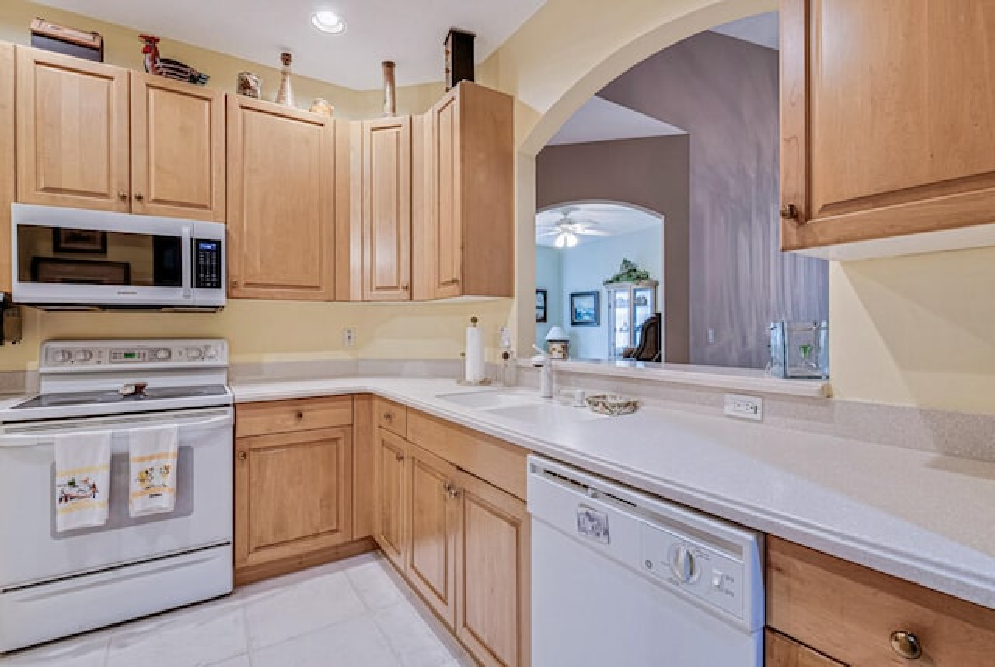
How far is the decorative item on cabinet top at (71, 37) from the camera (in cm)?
209.8
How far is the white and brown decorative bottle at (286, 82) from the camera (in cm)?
259.8
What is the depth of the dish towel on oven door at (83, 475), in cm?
179.1
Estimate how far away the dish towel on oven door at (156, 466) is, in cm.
189.6
